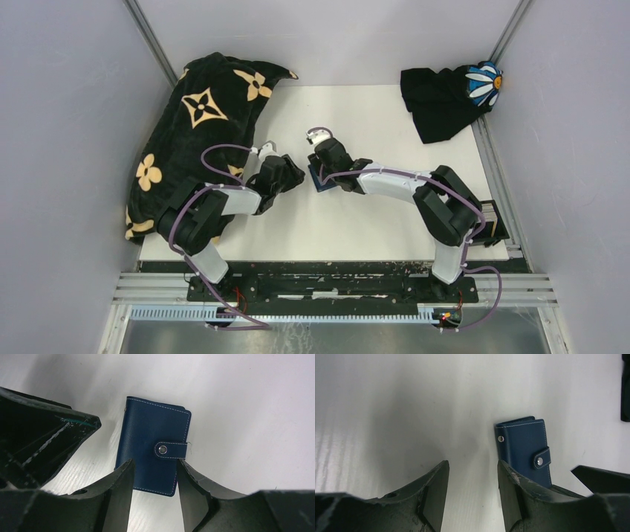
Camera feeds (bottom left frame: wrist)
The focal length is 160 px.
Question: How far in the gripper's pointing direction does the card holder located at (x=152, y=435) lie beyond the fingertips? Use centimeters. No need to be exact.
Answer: ~4 centimeters.

